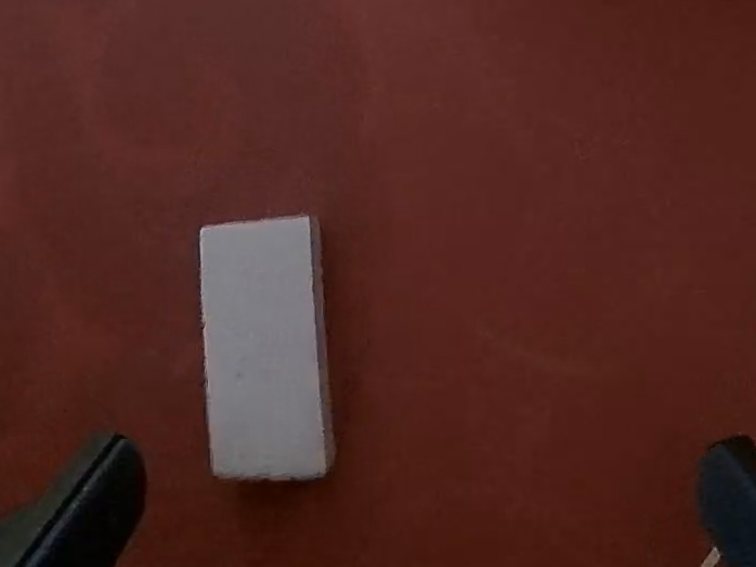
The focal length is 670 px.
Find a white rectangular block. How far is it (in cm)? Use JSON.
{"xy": [266, 346], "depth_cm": 12.3}
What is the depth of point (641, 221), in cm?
13.2
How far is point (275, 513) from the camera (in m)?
0.13
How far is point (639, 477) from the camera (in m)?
0.12
